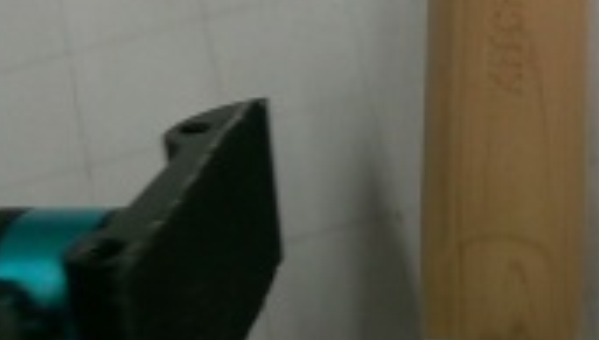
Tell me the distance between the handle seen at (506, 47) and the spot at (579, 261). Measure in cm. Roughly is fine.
3cm
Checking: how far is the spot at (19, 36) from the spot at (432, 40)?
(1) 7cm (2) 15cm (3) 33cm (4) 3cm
(1) 7cm
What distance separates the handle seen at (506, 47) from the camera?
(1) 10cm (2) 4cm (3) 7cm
(1) 10cm
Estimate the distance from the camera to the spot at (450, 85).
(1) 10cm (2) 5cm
(1) 10cm
